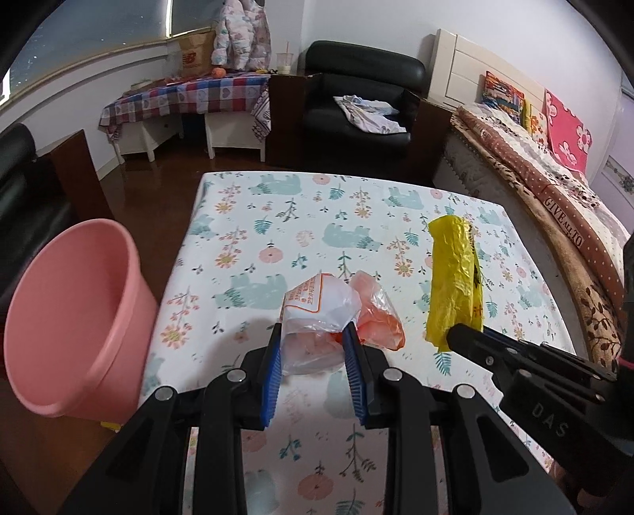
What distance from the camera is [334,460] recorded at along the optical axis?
0.423 feet

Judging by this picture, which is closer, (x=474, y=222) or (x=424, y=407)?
(x=424, y=407)

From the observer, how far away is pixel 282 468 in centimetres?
12.2

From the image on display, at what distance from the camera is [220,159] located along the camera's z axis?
1359 mm

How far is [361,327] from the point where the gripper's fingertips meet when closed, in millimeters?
26

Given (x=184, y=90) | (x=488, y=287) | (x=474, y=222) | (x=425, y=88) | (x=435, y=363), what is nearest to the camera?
(x=435, y=363)

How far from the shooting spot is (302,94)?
37.31 inches

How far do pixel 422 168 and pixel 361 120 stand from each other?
41.0 centimetres

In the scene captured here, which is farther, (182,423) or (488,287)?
(488,287)

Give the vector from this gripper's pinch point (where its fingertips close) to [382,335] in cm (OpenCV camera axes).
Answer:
(3.8, 0.3, 0.2)

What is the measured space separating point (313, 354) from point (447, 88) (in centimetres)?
187.9

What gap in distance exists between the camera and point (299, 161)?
123.9cm

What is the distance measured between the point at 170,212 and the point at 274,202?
988 millimetres

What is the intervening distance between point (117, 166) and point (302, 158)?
4.972ft

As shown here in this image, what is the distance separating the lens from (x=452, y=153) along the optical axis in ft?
3.143

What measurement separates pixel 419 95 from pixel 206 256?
1.712 metres

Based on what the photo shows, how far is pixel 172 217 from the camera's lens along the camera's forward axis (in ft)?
3.248

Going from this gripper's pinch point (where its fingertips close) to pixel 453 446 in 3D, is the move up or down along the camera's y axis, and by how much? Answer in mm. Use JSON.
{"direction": "down", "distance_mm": 20}

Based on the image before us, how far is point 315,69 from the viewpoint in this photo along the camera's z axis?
47.48 inches

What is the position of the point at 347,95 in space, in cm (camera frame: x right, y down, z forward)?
(19.9, -108.2, 123.2)

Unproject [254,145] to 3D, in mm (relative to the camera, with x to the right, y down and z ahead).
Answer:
(-361, -723, 1274)

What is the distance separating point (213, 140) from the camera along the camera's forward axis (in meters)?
1.260

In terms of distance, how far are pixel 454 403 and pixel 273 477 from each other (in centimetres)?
13.2

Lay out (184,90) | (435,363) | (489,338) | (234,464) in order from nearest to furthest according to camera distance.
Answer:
(234,464) → (489,338) → (435,363) → (184,90)

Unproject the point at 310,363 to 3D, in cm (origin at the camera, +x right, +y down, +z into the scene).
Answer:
(-0.3, 5.1, 12.7)

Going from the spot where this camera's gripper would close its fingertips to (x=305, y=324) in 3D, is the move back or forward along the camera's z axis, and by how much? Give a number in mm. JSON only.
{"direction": "back", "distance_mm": 19}

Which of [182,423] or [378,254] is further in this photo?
[378,254]
